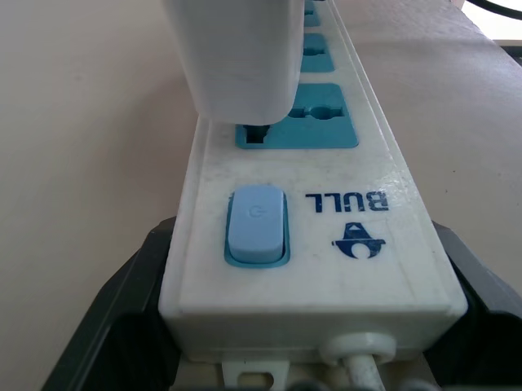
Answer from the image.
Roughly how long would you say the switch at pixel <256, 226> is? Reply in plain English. around 17 millimeters
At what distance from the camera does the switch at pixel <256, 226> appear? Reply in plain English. Somewhere near 66 millimeters.
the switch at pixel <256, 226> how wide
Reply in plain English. 11 millimeters
